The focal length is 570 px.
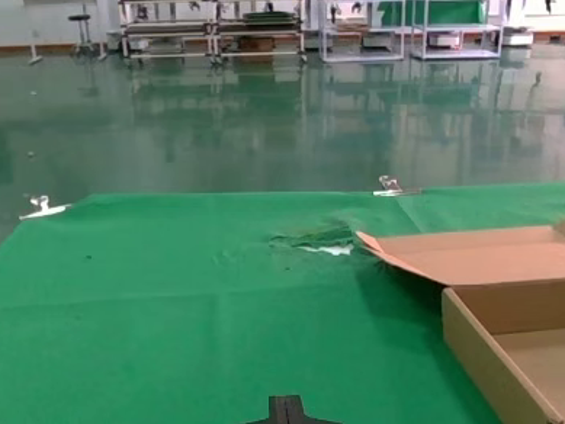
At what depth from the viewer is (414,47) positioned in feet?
17.162

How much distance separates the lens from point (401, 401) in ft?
1.513

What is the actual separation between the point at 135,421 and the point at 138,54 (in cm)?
532.2

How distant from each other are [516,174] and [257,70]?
2.726m

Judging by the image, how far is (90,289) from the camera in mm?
627

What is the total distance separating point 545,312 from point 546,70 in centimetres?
476.0

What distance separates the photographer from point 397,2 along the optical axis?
195.48 inches

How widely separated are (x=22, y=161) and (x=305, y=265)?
9.290 ft

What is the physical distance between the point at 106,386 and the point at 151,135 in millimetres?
3083

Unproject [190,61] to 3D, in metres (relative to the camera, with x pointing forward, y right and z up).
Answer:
(5.203, -0.844, 1.382)

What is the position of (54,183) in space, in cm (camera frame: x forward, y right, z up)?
(279.2, -113.4, 14.1)

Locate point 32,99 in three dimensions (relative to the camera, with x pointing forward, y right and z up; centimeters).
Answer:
(418.3, -187.0, 84.2)

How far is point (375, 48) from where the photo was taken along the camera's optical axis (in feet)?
17.334

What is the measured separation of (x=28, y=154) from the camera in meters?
3.175

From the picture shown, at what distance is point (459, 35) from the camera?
203.72 inches

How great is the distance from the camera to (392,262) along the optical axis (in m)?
0.595

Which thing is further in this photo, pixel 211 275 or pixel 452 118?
pixel 452 118

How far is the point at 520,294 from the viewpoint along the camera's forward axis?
0.524 m

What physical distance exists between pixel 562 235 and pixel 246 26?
4814mm

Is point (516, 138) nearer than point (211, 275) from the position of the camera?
No

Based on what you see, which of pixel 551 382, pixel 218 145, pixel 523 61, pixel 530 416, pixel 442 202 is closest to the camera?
pixel 530 416

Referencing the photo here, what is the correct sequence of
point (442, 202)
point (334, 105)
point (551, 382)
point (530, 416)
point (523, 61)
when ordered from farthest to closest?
point (523, 61) → point (334, 105) → point (442, 202) → point (551, 382) → point (530, 416)

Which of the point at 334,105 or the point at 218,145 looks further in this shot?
the point at 334,105
